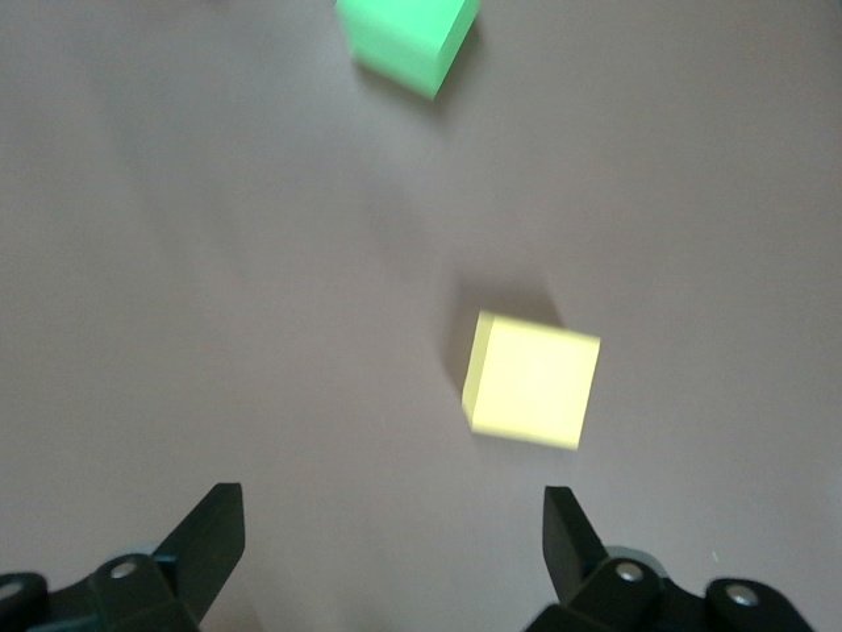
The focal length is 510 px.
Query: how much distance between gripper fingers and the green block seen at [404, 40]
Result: 24.8 centimetres
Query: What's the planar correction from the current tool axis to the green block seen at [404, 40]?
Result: 0.1 centimetres left, 20.7 centimetres up
